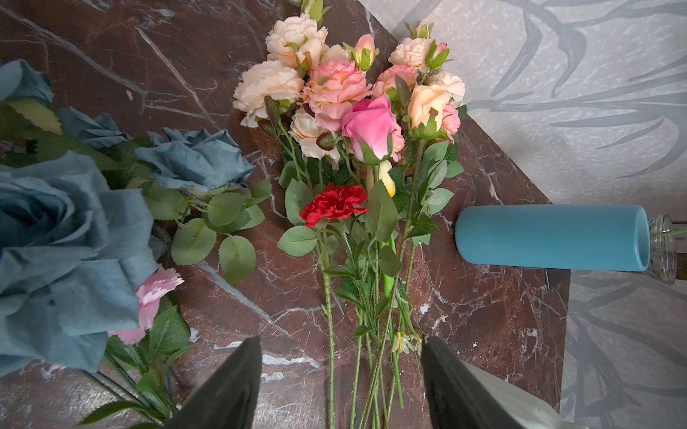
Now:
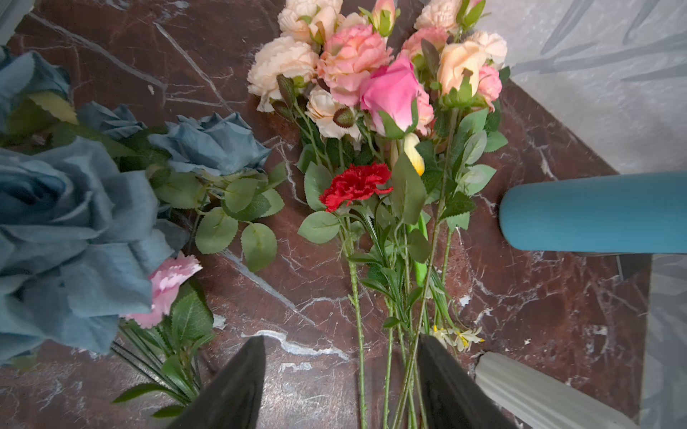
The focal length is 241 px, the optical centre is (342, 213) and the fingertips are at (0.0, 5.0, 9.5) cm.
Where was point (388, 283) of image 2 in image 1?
[359, 294]
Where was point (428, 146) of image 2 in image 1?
[399, 171]
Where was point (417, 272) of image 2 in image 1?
[385, 283]
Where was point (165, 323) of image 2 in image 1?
[141, 338]
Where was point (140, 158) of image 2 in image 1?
[123, 169]
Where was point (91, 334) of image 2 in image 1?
[80, 352]
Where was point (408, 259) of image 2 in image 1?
[378, 272]
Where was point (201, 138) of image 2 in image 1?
[191, 155]
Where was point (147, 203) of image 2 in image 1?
[144, 221]
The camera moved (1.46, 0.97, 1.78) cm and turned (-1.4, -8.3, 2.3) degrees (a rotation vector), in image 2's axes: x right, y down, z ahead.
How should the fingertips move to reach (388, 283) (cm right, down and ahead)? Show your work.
Same point in image 1: (359, 294)
Lens distortion: small, but non-square pixels can throw off triangulation
Depth ≈ 27.8 cm
Right of the camera ≈ 5.4 cm
Down from the camera ≈ 7.6 cm
Offset = (right, down, depth) − fingertips = (5.4, 7.6, 27.8) − (0.0, 5.0, 9.5) = (5.4, 2.6, 18.3) cm
Between the fingers? no
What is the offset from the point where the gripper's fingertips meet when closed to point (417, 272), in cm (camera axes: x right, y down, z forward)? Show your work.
Same point in image 1: (385, 283)
Lens distortion: small
Corrected for the turn = (385, 283) rotated by (1.4, 8.3, -2.3) degrees = (425, 277)
Shift in x = 425 − 417 = 8 px, too small to triangulate
Depth ≈ 27.0 cm
Right of the camera ≈ 8.4 cm
Down from the camera ≈ 6.2 cm
Offset = (right, down, depth) − fingertips = (8.4, 6.2, 27.0) − (0.0, 5.0, 9.5) = (8.4, 1.2, 17.5) cm
Between the fingers? no
